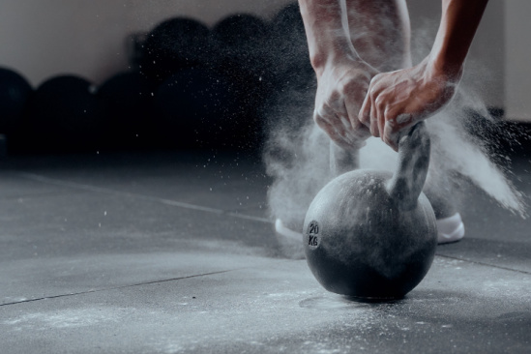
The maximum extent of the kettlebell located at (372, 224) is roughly 27 cm.
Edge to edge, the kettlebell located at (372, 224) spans 19 cm.
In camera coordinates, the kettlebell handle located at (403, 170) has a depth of 193 cm.
